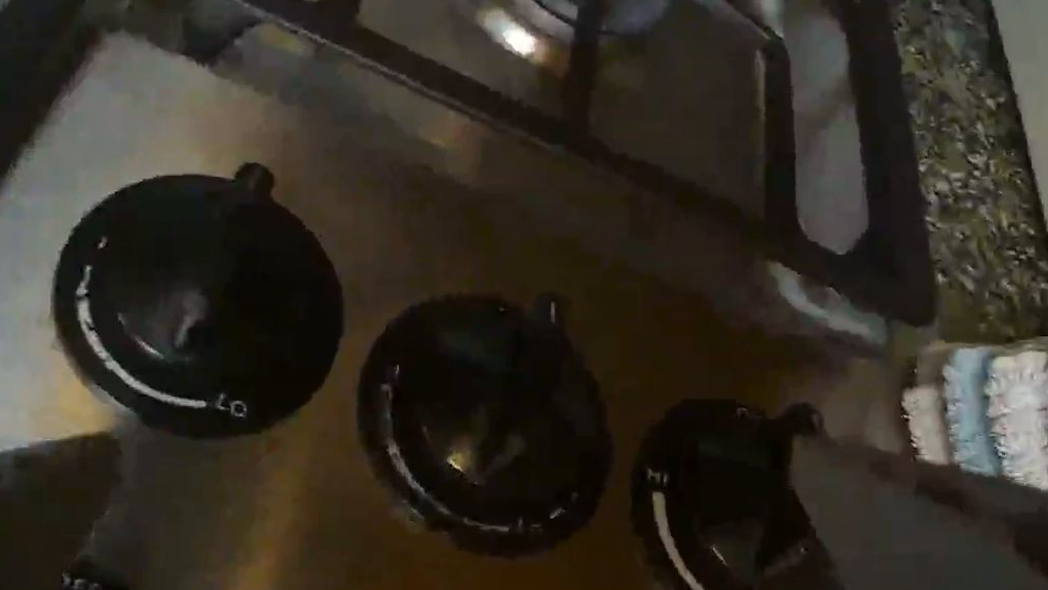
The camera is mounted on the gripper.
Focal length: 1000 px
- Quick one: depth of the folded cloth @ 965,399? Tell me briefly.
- Depth: 0.278 meters.
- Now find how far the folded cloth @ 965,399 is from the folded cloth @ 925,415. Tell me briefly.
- 0.022 meters or so.
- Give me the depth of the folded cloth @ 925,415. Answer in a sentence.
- It's about 0.298 meters away.
